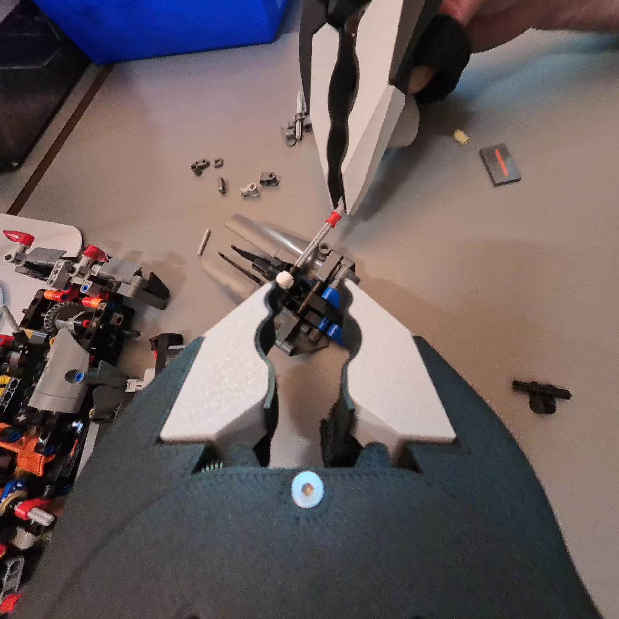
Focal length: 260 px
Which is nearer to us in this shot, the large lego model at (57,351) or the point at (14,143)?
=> The large lego model at (57,351)
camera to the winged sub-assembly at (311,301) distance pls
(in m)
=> Roughly 0.154 m
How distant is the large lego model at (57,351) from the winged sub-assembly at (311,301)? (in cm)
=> Roughly 15.5 cm
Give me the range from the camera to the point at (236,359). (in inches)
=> Roughly 3.3 in
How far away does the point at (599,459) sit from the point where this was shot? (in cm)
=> Roughly 12.5 cm
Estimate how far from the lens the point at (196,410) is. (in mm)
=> Roughly 68 mm
